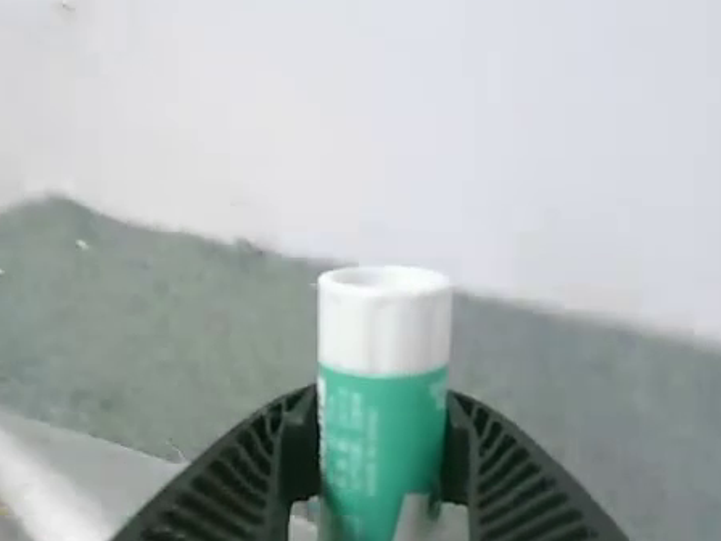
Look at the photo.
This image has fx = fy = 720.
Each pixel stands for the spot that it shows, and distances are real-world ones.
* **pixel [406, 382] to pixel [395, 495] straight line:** 19 millimetres
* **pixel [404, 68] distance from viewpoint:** 517 millimetres
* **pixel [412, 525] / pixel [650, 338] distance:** 466 millimetres
